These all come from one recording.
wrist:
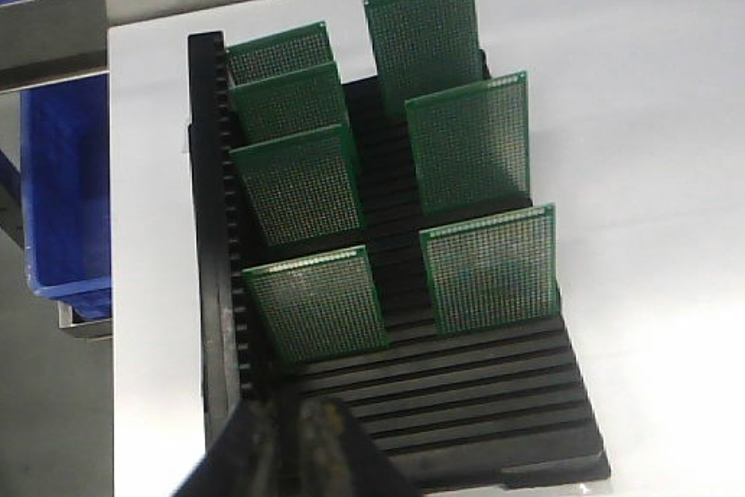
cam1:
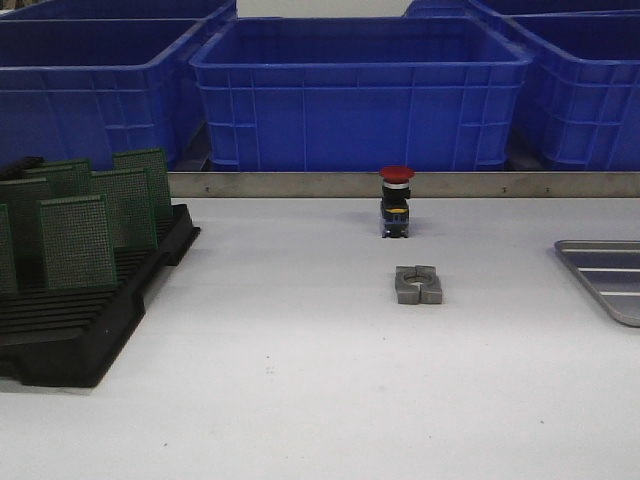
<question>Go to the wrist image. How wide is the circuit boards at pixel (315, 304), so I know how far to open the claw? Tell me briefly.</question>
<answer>The width of the circuit boards at pixel (315, 304) is 0.058m.</answer>
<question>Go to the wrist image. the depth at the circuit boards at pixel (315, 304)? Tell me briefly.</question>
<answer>From where the picture was taken, the circuit boards at pixel (315, 304) is about 0.352m away.</answer>
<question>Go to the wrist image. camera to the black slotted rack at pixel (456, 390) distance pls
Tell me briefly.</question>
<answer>Measured from the camera, the black slotted rack at pixel (456, 390) is 0.359m away.</answer>
